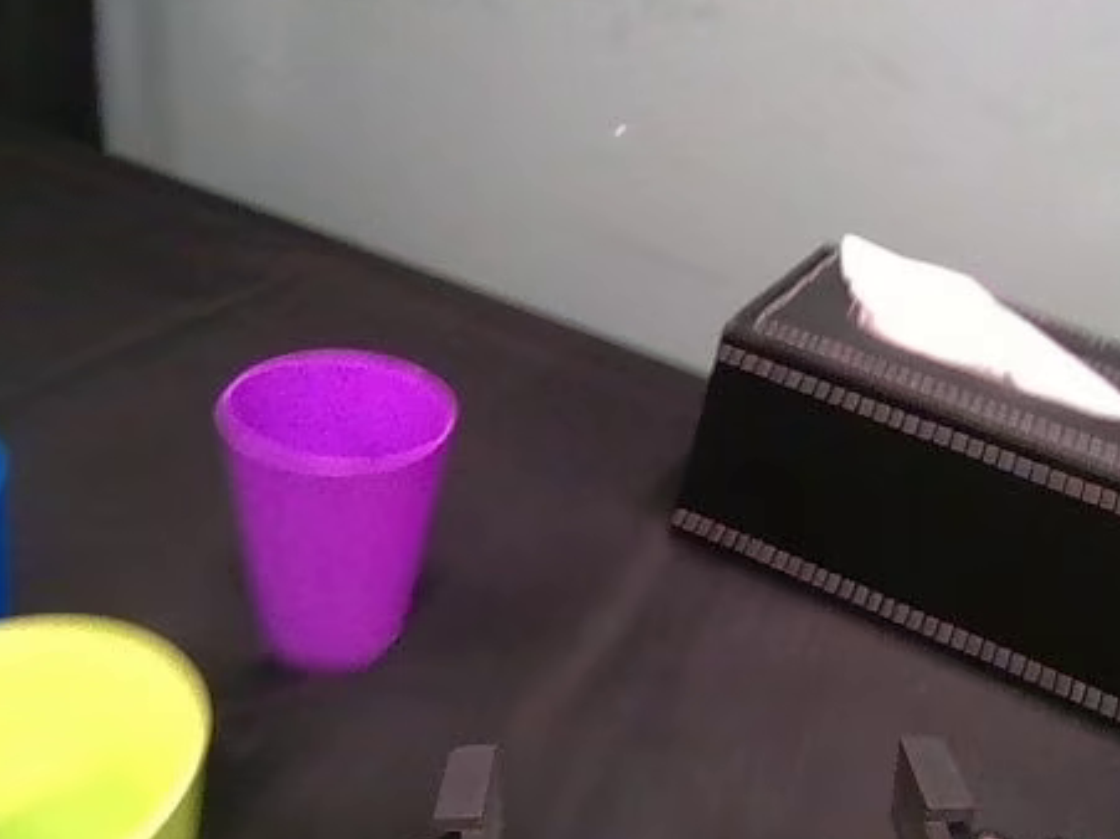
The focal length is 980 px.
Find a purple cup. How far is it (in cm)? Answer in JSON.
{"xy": [336, 435], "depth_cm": 31.5}
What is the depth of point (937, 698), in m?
0.344
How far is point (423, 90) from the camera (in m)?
0.821
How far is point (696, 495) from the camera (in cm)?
38.0
